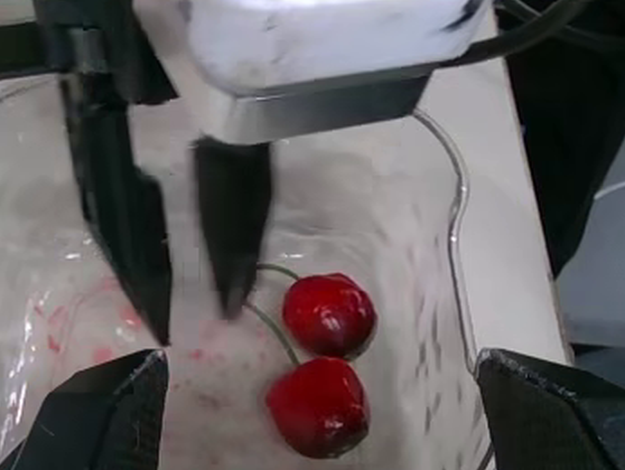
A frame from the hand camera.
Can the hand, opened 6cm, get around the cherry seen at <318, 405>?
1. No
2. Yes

2.

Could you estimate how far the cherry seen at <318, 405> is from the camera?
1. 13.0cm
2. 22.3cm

2.

